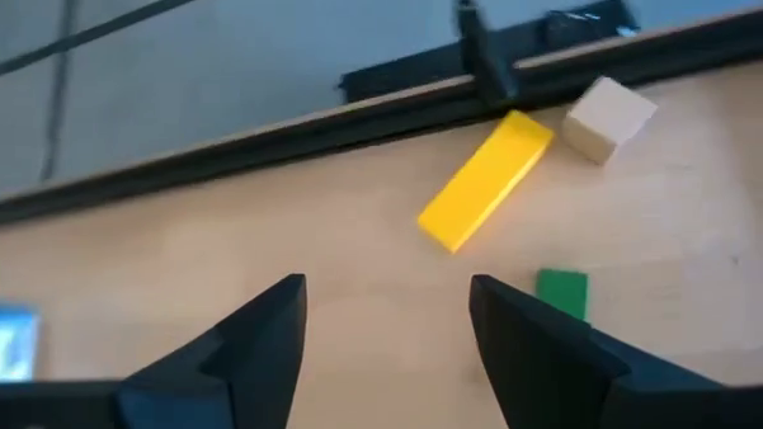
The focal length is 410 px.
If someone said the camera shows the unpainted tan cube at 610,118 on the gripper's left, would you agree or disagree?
Disagree

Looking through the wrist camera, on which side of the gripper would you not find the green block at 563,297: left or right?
Left

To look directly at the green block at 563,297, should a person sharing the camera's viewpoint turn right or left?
Right

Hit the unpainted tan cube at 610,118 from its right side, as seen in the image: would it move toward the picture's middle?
Yes

